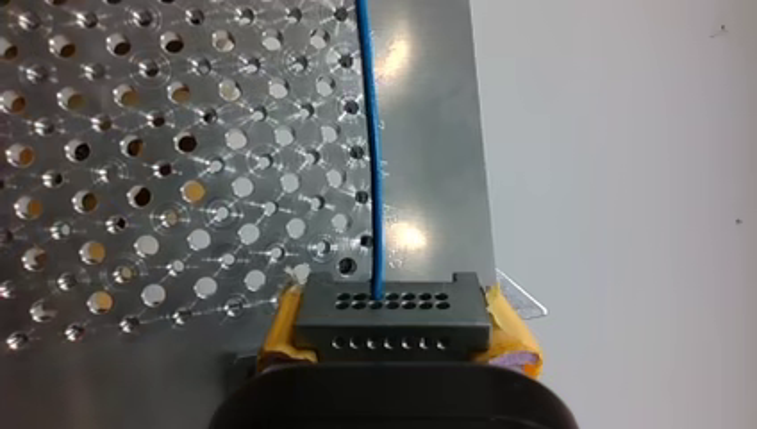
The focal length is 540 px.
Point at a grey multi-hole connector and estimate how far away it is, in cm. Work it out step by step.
Position in the image: (427, 326)
Opposite edges: (299, 317), (488, 317)
Span in pixels = 488 - 299 = 189 px
True span ~ 3.9 cm
Distance from the camera = focal length * true span / span in pixels = 540 * 3.9 / 189 = 11.1 cm
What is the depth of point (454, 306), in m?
0.12
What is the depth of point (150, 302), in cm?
21.8
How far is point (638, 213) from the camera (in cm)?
29.9
